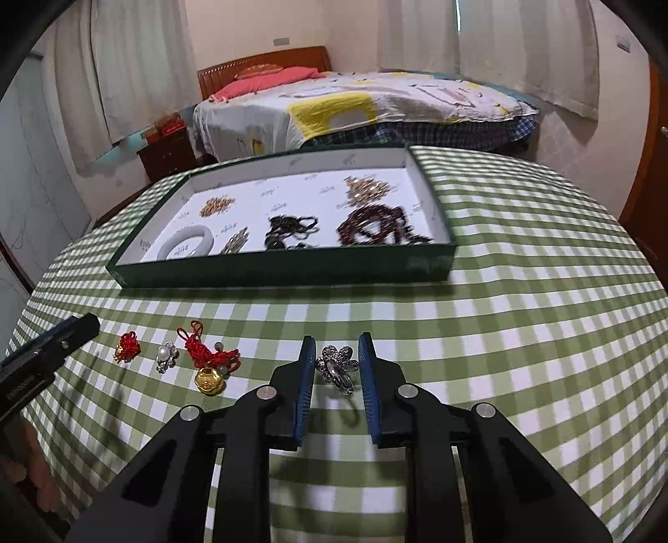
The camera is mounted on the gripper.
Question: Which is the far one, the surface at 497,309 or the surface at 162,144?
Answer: The surface at 162,144

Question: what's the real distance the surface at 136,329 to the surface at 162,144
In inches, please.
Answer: Approximately 83.5 in

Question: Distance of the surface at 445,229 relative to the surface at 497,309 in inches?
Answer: Approximately 2.7 in

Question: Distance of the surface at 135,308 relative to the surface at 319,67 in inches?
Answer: Approximately 114.7 in

